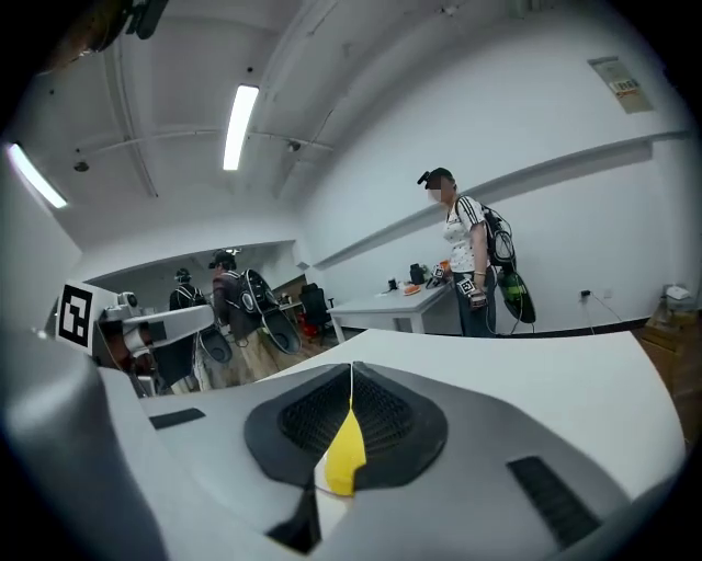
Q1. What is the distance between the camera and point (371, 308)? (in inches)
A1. 49 in

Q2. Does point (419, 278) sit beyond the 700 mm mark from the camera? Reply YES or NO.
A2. YES

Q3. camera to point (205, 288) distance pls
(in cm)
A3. 500 cm

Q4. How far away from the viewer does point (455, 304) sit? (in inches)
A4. 62 in

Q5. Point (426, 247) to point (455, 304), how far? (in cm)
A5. 69 cm

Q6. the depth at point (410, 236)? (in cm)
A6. 182 cm

